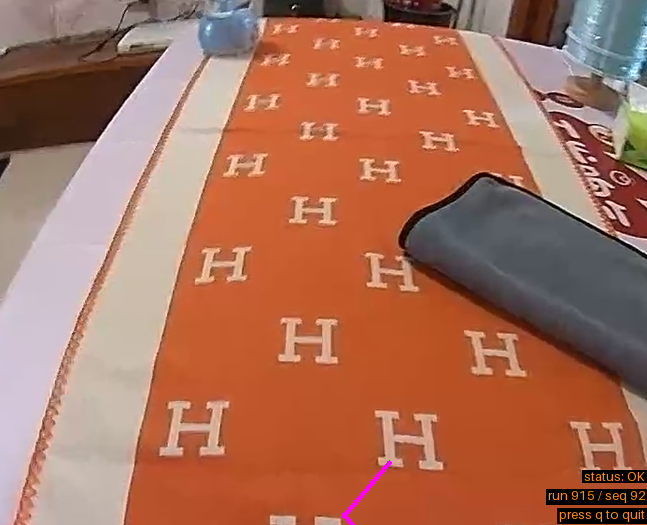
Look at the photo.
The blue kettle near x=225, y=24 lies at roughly 90.4 centimeters from the camera.
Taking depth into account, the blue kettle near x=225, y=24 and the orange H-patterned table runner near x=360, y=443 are 77.1 centimeters apart.
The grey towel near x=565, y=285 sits 49.0 centimeters from the camera.
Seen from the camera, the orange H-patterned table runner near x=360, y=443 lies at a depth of 37.8 centimeters.
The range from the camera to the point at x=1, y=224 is 186.2 centimeters.
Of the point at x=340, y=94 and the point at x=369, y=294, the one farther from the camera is the point at x=340, y=94.
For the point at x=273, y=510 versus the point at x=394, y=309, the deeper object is the point at x=394, y=309.
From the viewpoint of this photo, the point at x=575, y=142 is 75.6 centimeters away.
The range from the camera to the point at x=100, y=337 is 44.9 centimeters.
